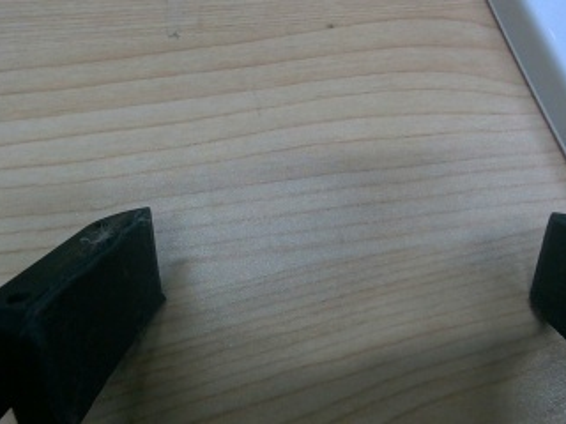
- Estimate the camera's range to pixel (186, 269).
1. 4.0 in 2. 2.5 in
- 1
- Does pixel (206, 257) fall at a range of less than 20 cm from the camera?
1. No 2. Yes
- 2
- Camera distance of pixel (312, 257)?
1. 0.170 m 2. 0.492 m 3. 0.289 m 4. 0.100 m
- 4
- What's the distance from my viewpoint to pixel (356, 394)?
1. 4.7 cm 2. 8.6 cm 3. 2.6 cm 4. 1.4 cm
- 2
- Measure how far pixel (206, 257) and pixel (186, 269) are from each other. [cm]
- 0.6 cm
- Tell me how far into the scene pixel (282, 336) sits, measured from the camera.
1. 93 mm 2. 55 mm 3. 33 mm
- 1
